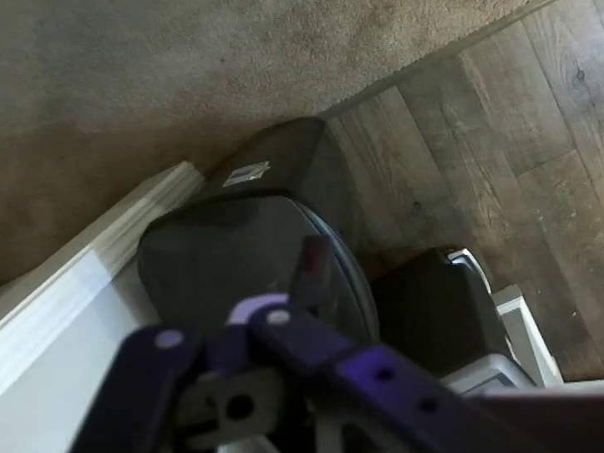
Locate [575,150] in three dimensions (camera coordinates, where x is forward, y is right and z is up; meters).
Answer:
(1.400, 0.657, 0.182)

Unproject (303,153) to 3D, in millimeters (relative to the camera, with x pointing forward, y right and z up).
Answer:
(1135, 5, 135)

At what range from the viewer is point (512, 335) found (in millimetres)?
1454

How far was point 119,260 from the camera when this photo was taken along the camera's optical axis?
1.113 meters

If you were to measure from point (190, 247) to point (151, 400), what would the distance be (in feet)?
2.671

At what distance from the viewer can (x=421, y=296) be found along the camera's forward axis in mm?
1375

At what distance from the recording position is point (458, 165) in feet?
4.773

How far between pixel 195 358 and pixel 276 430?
0.024 metres

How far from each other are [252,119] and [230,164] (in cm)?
28.9

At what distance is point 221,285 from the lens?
90.8 centimetres

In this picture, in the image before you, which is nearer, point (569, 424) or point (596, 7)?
point (569, 424)

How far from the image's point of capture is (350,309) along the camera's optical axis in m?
0.901

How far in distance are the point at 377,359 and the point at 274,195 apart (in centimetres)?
80.1

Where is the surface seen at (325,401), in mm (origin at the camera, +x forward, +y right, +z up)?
(95, 4, -27)

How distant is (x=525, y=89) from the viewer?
135.6cm

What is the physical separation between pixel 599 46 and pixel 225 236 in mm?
969

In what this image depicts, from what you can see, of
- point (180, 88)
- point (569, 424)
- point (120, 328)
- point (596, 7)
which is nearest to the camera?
point (569, 424)

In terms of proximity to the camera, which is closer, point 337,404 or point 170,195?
point 337,404

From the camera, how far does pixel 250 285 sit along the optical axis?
89.8 centimetres

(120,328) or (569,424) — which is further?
(120,328)

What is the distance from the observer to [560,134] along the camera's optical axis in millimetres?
1388

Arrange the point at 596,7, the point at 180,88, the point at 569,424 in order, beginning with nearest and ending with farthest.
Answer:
the point at 569,424 < the point at 596,7 < the point at 180,88

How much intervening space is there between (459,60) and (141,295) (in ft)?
2.748
